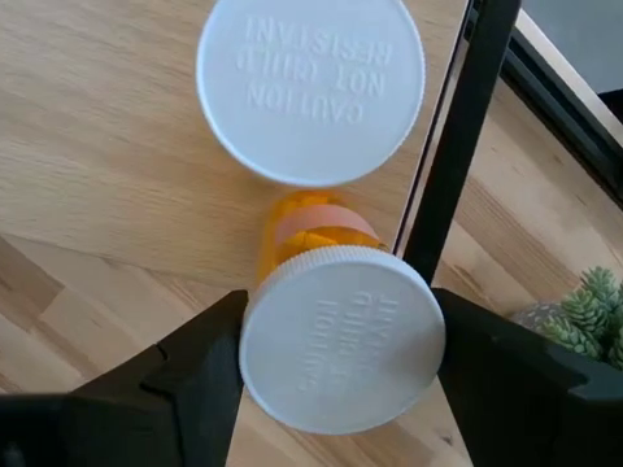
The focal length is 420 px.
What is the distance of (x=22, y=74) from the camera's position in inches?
5.31

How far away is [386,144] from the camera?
0.284 feet

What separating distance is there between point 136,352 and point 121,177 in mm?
199

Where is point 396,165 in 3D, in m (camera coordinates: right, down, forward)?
(0.029, -0.024, 0.146)

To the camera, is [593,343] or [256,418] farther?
[256,418]

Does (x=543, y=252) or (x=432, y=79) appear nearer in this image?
(x=432, y=79)

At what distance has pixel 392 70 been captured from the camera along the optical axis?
8.3 cm

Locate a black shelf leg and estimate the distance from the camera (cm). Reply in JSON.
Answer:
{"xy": [451, 143], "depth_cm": 12.5}

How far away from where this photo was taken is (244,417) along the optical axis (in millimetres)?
319

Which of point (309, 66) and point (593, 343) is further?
point (593, 343)

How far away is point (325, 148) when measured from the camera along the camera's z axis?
85mm

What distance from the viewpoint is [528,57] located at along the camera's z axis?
29.0 centimetres

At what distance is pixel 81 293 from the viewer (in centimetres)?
29.0

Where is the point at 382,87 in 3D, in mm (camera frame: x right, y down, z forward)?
(14, -29, 84)

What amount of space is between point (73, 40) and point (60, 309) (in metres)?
0.217

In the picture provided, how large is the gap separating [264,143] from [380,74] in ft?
0.088

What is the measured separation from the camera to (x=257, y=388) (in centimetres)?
8.5

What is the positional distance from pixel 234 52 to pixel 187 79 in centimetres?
7.1
